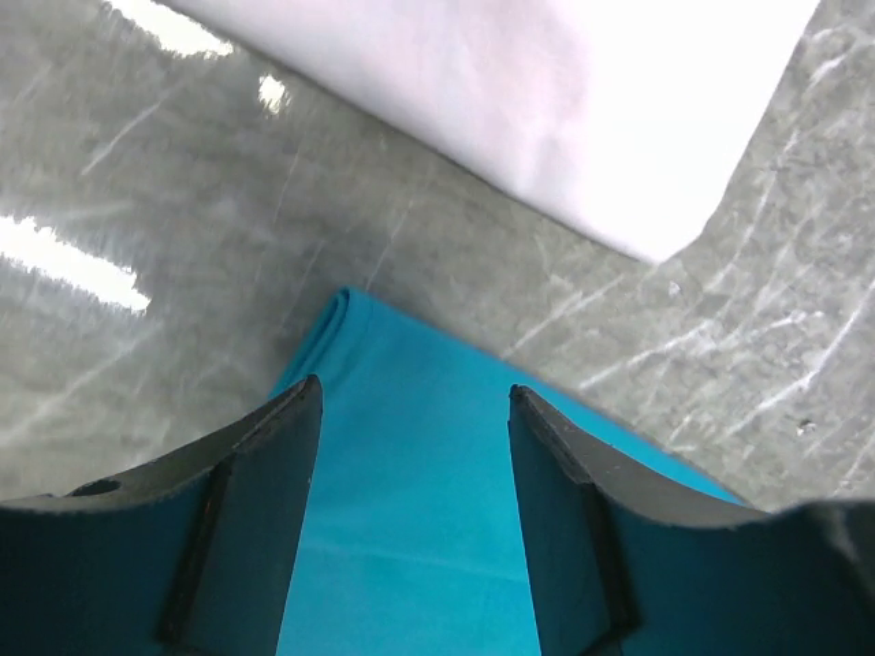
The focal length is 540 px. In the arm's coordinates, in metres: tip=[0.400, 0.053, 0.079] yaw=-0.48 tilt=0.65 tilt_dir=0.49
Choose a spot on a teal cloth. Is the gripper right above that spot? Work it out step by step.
Teal cloth: at (412, 563)
Spot straight below the gripper: (362, 330)
Gap right in the picture ≈ 0.022 m
Gap up in the picture ≈ -0.129 m
Picture right, in the arm's axes = (cos(yaw), sin(yaw)) = (cos(-0.48), sin(-0.48)) = (0.887, -0.462)
Picture up, in the arm's axes = (-sin(yaw), cos(yaw)) = (0.462, 0.887)
Move = gap right × picture right + gap up × picture up = 0.022 × (0.887, -0.462) + (-0.129) × (0.462, 0.887) = (-0.040, -0.125) m
New position = tip + move = (0.400, 0.053) + (-0.040, -0.125) = (0.360, -0.072) m
Length of the move = √((-0.040)² + (-0.125)²) = 0.131 m
Lined up (within 0.02 m)? 0.131 ≥ 0.02, so no
